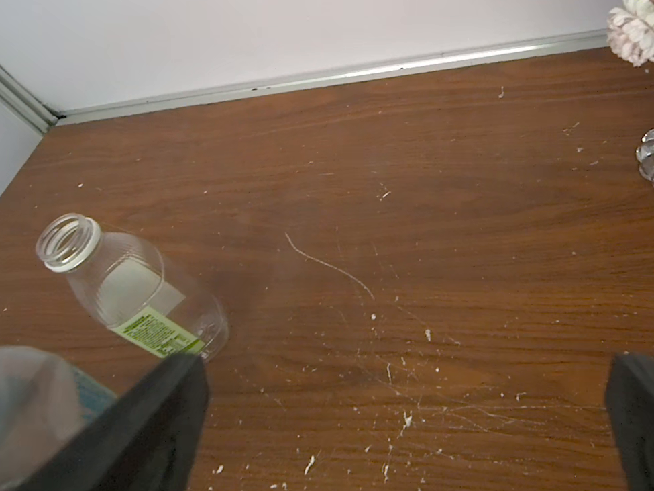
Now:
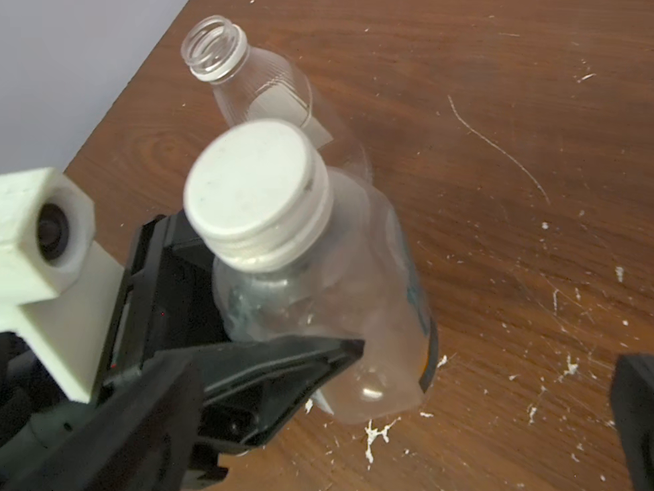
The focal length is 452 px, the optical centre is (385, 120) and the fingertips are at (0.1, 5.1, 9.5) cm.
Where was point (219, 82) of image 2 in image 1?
[73, 270]
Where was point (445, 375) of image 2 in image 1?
[314, 473]
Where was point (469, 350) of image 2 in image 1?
[331, 442]
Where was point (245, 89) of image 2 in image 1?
[98, 271]
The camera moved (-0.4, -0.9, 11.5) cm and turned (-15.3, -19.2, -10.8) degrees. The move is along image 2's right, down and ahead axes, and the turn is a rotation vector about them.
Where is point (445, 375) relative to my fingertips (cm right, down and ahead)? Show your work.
Match in image 1: (314, 473)
Lens distortion: small, but non-square pixels can throw off triangulation
Estimated depth ≈ 32.0 cm
Right of the camera ≈ 4.2 cm
Down from the camera ≈ 16.9 cm
From the fingertips = (right, down, depth) - fingertips = (4.2, 16.9, 32.0) - (0.1, 5.1, 9.5) = (4.1, 11.8, 22.5) cm
Between the fingers? no
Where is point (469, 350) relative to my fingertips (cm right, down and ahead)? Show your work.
Match in image 1: (331, 442)
Lens distortion: small, but non-square pixels can throw off triangulation
Estimated depth ≈ 32.2 cm
Right of the camera ≈ 5.9 cm
Down from the camera ≈ 15.3 cm
From the fingertips = (right, down, depth) - fingertips = (5.9, 15.3, 32.2) - (0.1, 5.1, 9.5) = (5.8, 10.2, 22.7) cm
Between the fingers? no
